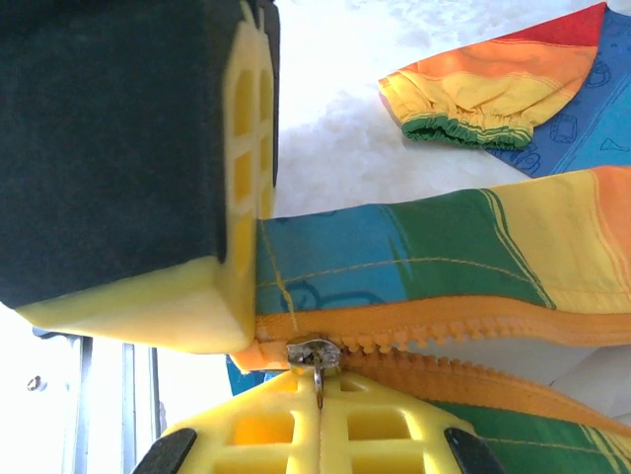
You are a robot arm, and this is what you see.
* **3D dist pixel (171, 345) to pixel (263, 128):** 5.0 cm
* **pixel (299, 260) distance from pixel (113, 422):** 20.1 cm
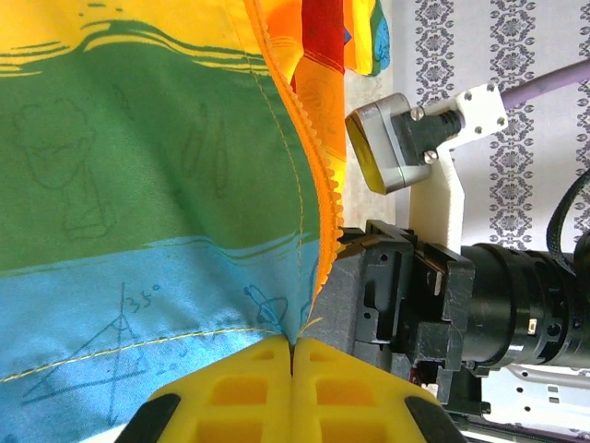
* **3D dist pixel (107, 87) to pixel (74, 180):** 3.1 cm
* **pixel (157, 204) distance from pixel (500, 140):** 72.8 cm
